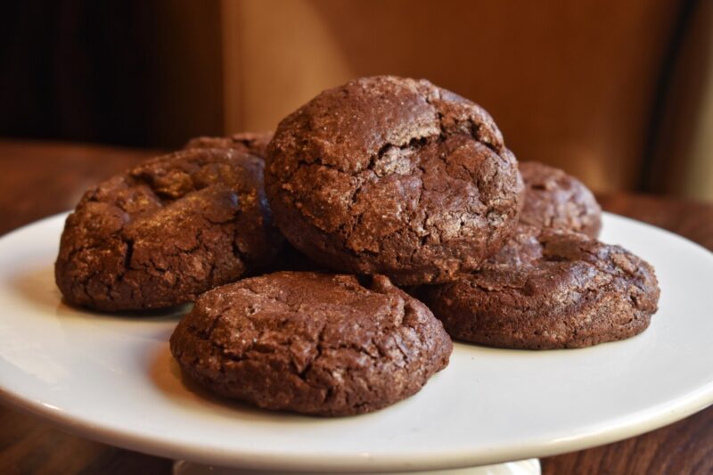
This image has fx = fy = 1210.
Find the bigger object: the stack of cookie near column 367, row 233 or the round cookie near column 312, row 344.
The stack of cookie

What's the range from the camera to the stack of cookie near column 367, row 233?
Roughly 36.4 centimetres

